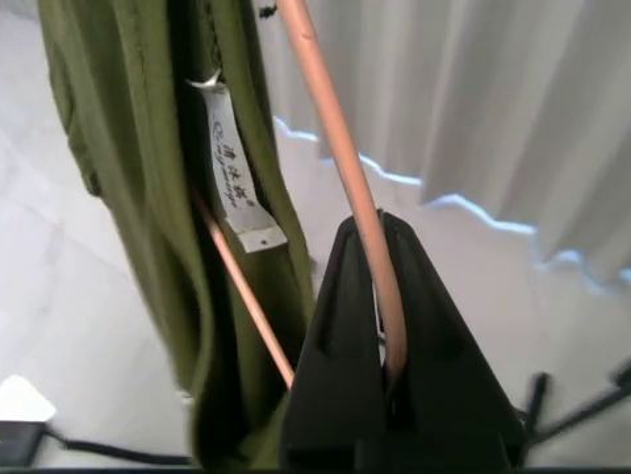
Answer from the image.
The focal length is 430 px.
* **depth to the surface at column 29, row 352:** 116.5 centimeters.
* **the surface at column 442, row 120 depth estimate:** 118.1 centimeters.
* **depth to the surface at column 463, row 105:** 113.8 centimeters.
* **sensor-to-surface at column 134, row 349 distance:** 116.5 centimeters.
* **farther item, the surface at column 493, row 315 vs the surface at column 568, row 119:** The surface at column 493, row 315.
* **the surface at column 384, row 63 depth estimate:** 121.1 centimeters.
